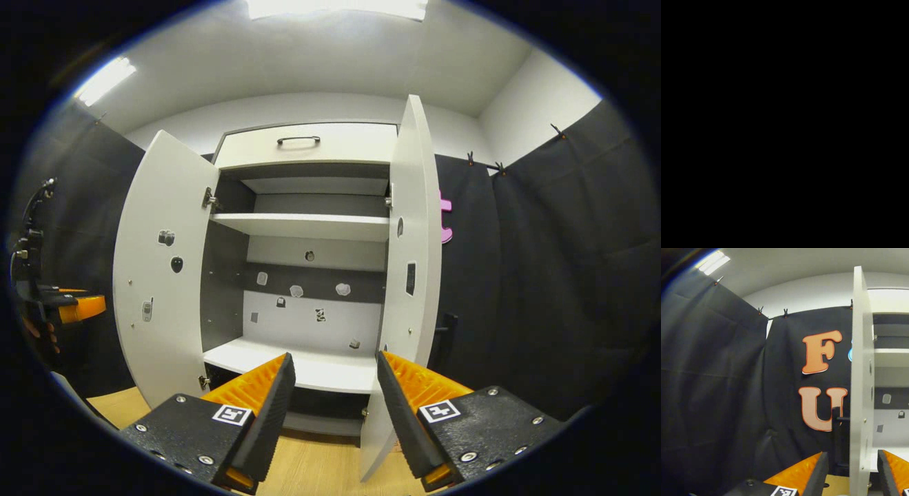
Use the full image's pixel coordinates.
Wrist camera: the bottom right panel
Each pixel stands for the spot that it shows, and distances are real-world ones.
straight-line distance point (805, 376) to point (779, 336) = 19.1 cm
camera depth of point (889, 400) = 22.4 cm
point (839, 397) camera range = 33.6 cm
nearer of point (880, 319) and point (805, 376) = Point (880, 319)
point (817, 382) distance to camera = 39.0 cm
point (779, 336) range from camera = 49.8 cm
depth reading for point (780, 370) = 47.3 cm
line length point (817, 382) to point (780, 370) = 13.6 cm
